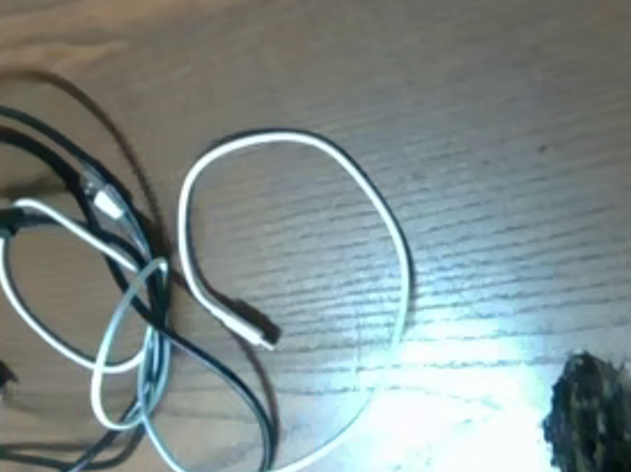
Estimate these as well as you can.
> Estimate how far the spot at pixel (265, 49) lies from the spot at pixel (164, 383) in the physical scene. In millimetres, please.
166 millimetres
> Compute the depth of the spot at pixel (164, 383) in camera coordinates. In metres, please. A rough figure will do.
0.35 metres
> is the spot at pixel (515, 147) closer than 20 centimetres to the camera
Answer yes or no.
no
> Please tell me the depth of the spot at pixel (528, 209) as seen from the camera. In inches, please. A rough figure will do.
11 inches
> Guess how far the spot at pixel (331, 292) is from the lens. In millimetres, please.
314 millimetres
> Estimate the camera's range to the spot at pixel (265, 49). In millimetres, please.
292 millimetres
